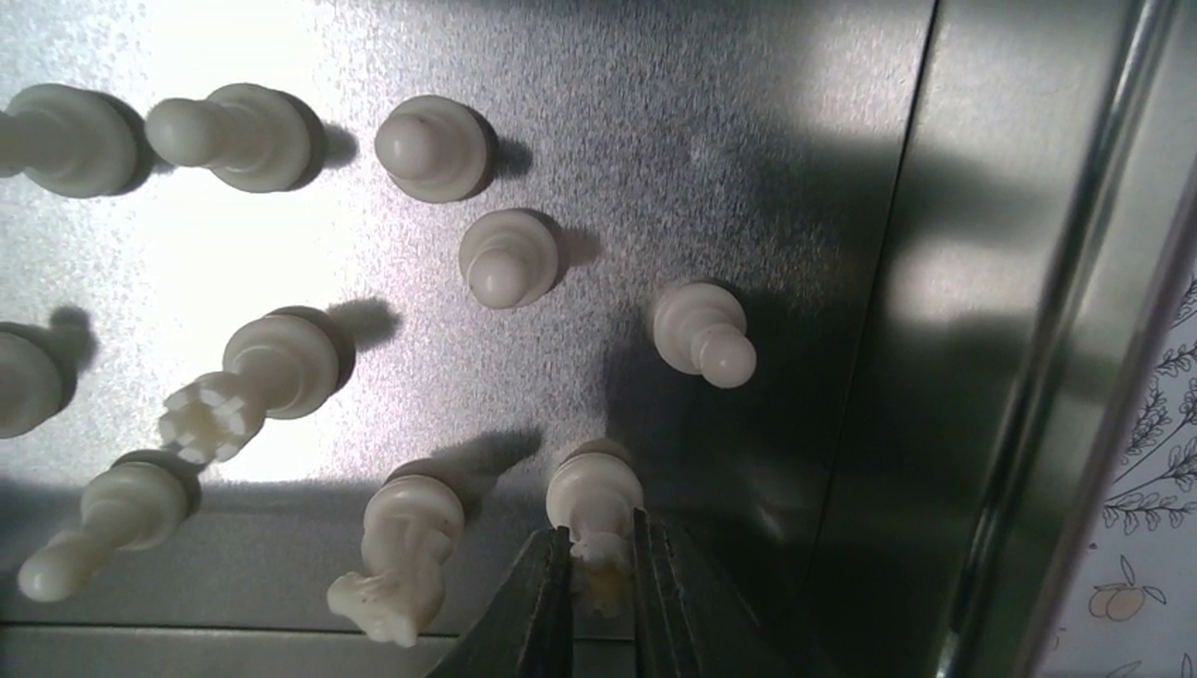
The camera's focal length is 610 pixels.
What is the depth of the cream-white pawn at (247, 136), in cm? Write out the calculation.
Physical span ≈ 2.2 cm
Edges: (159, 103), (310, 160)
Span in pixels = √((310 − 159)² + (160 − 103)²) = 161 px
Depth = focal length × physical span ÷ span in pixels = 610 × 2.2 ÷ 161 = 8.3 cm
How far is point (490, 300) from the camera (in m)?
0.08
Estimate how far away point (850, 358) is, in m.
0.11
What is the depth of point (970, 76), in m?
0.09
